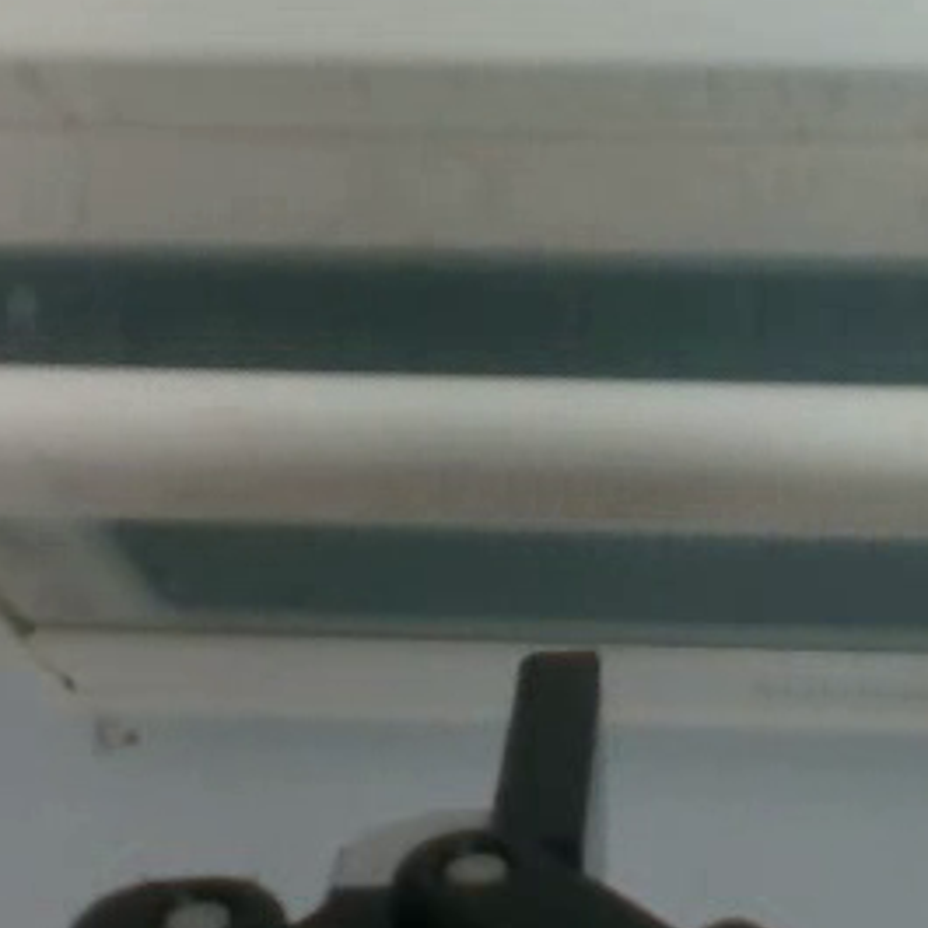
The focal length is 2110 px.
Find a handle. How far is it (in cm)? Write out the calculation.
Location: (747, 460)
Edge pixels: (724, 533), (727, 386)
Size in pixels = √((727 − 724)² + (533 − 386)²) = 147 px
True size ≈ 2.1 cm
Distance = focal length × true size / size in pixels = 2110 × 2.1 / 147 = 30.1 cm
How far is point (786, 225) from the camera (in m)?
0.324
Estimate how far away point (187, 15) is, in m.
0.302
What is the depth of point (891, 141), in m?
0.307
